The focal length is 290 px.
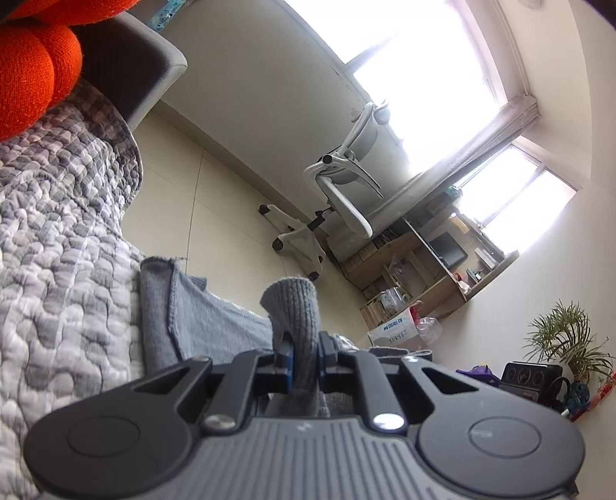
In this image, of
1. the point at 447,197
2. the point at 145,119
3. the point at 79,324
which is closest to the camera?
the point at 79,324

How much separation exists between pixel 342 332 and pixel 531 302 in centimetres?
134.0

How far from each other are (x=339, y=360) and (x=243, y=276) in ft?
3.707

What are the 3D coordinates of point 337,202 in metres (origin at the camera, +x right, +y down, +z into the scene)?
(0.191, -0.380, 1.573)

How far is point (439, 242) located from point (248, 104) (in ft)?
6.403

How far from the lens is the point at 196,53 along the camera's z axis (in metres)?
1.329

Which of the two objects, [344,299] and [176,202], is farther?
[344,299]

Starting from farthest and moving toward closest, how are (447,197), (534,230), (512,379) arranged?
1. (447,197)
2. (534,230)
3. (512,379)

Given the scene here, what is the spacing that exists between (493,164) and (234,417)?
3.175 m

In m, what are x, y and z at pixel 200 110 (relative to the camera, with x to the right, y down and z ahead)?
(-0.680, -1.063, 1.608)

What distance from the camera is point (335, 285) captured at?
6.936 ft

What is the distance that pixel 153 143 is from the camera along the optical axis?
1.260 m

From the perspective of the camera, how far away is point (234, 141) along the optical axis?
183.1 cm

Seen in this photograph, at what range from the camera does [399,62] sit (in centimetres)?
165.3

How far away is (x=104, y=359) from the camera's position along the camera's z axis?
0.137 metres

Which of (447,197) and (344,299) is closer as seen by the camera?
(344,299)

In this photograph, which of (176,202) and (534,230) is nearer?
(176,202)

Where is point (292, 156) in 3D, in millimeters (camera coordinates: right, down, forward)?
(-83, -848, 2015)

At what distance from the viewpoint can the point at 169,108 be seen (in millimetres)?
1523

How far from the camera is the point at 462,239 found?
2.261m

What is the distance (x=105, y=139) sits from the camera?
313 millimetres

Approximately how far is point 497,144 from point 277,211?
2.077m

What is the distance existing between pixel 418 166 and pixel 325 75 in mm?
1149
